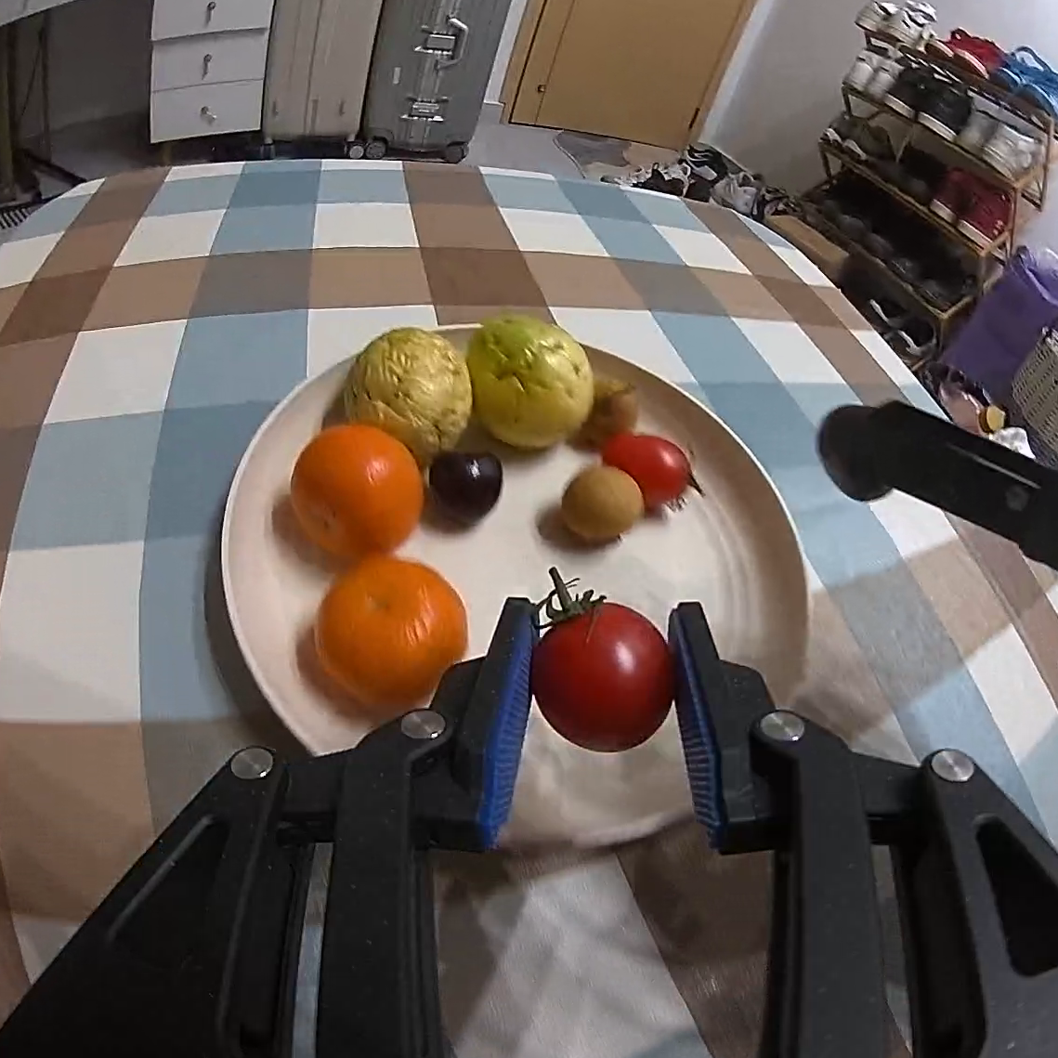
Q: Across, is the small round yellow-brown fruit located at column 605, row 501 bigger than 0.7 in? Return JSON.
A: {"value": true}
Q: The purple bag and the tomato located at column 656, row 463: which of them is farther from the lens? Return JSON.
A: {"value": "purple bag"}
